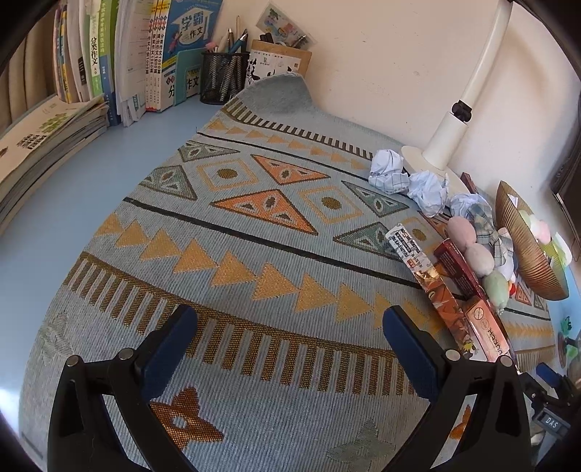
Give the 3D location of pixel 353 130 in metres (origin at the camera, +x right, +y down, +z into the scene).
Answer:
(0.112, -0.191, 0.335)

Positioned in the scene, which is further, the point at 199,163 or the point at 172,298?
the point at 199,163

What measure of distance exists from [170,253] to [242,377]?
89mm

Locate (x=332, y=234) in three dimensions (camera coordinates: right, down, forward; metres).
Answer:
(0.035, -0.006, 0.173)

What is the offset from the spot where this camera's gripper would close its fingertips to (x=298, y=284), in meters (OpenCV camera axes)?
(0.007, -0.009, 0.009)

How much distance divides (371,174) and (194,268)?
0.200 meters

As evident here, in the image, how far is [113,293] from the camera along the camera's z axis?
0.341 feet

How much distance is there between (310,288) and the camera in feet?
0.458

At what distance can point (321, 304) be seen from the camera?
0.134m

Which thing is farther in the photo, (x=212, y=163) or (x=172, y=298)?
(x=212, y=163)

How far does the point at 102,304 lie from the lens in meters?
0.097

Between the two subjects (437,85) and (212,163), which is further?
(437,85)

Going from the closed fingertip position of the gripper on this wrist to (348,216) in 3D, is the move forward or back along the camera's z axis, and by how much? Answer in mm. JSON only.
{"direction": "forward", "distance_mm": 60}

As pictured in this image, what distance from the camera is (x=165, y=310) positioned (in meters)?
0.109

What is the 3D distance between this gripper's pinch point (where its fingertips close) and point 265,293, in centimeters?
1.4

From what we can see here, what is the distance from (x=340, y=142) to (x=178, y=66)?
0.935 feet

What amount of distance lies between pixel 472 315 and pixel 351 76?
38.6 cm

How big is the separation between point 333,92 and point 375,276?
33.9 centimetres

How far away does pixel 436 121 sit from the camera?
1.000ft

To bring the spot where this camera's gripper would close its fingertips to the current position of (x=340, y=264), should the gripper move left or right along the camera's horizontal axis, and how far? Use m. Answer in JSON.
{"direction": "right", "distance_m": 0.038}

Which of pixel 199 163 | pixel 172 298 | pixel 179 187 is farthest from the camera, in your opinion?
pixel 199 163

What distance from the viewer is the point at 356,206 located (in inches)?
7.97

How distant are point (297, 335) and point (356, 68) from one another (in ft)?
1.315

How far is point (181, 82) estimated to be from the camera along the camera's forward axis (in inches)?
10.61

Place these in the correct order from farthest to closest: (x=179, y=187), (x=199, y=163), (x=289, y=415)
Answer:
(x=199, y=163), (x=179, y=187), (x=289, y=415)

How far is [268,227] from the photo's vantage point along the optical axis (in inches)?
6.44

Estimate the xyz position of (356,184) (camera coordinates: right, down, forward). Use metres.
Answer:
(0.073, -0.062, 0.226)
